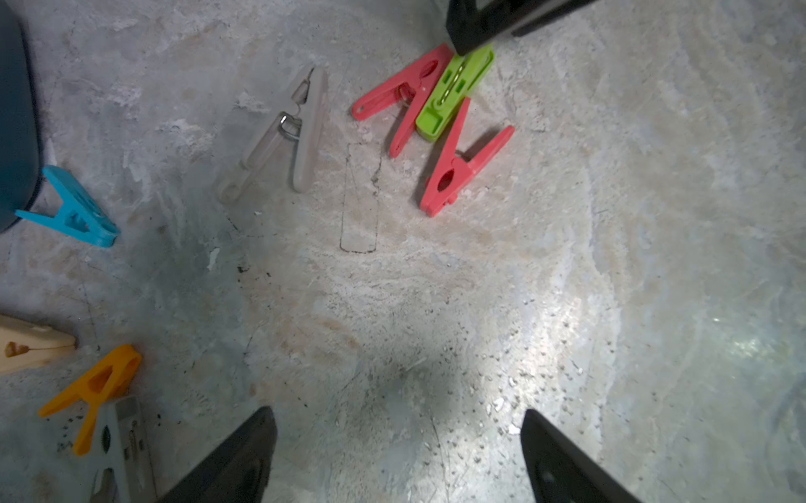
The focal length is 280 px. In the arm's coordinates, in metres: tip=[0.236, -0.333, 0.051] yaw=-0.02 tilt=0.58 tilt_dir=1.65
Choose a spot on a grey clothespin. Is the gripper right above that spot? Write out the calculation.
Grey clothespin: pixel (119, 455)
Going straight down, the gripper lands at: (403, 375)
Gap right in the image ≈ -0.134 m
Gap up in the image ≈ -0.032 m
Image right, in the arm's axes = (cos(yaw), sin(yaw)) = (cos(-0.02), sin(-0.02)) = (1.000, -0.020)
Image up, in the arm's axes = (-sin(yaw), cos(yaw)) = (0.020, 1.000)
Move = gap right × image right + gap up × image up = -0.134 × (1.000, -0.020) + (-0.032) × (0.020, 1.000) = (-0.135, -0.029) m
Goal = tip + move = (0.236, -0.333) + (-0.135, -0.029) = (0.101, -0.362) m
Length of the move = √((-0.135)² + (-0.029)²) = 0.138 m
Lined up (within 0.02 m)? 0.138 ≥ 0.02, so no
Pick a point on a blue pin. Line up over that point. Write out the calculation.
Blue pin: pixel (79, 221)
Going straight down, the gripper lands at: (403, 375)
Gap right in the image ≈ -0.170 m
Gap up in the image ≈ 0.075 m
Image right, in the arm's axes = (cos(yaw), sin(yaw)) = (cos(-0.02), sin(-0.02)) = (1.000, -0.020)
Image up, in the arm's axes = (-sin(yaw), cos(yaw)) = (0.020, 1.000)
Move = gap right × image right + gap up × image up = -0.170 × (1.000, -0.020) + 0.075 × (0.020, 1.000) = (-0.169, 0.078) m
Goal = tip + move = (0.236, -0.333) + (-0.169, 0.078) = (0.067, -0.255) m
Length of the move = √((-0.169)² + 0.078²) = 0.186 m
Lined up before the move (within 0.02 m)? 0.186 ≥ 0.02, so no
